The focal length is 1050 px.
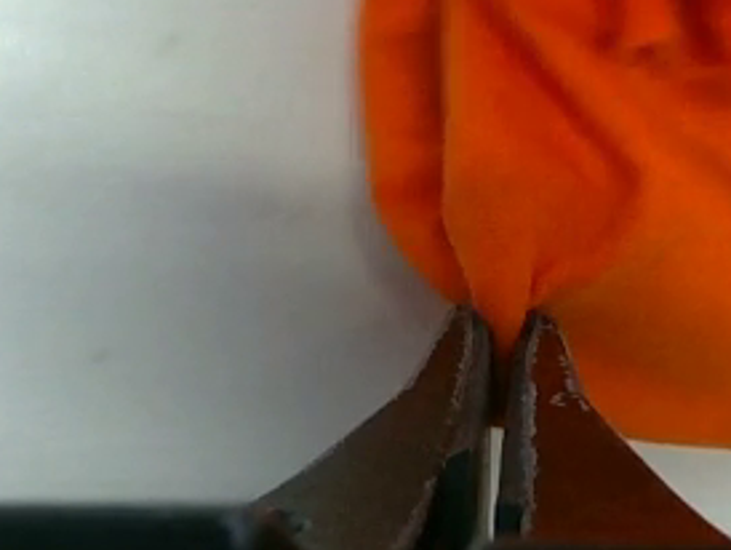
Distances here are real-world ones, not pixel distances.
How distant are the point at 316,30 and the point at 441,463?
0.10 metres

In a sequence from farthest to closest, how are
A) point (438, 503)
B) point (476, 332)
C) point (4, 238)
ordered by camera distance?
point (4, 238), point (476, 332), point (438, 503)

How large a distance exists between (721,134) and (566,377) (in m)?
0.08

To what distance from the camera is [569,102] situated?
16.7 cm

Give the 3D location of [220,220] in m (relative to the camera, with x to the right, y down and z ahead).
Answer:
(-0.022, -0.009, 0.168)

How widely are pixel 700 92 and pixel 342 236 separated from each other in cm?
6.7

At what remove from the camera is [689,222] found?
0.555 feet

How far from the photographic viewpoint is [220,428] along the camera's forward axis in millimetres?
172

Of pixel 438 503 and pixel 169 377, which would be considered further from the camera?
pixel 169 377

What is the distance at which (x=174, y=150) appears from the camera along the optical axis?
0.17 metres

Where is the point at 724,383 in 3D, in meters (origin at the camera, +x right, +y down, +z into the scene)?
(0.065, 0.020, 0.182)

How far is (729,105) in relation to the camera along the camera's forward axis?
7.05 inches

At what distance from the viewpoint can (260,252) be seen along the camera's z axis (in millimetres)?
171

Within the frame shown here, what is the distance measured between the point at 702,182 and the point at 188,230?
0.09 m

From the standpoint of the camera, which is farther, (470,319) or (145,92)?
(145,92)

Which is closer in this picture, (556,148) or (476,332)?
(476,332)

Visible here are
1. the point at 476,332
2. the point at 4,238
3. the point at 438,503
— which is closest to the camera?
the point at 438,503

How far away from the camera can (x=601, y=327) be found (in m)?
0.17

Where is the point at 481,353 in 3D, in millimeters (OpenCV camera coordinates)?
(14, 9, 123)

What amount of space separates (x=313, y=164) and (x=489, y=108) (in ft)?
0.10

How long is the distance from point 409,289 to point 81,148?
0.06 metres

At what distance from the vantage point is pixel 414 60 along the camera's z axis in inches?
6.66

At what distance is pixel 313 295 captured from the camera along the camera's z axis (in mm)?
174
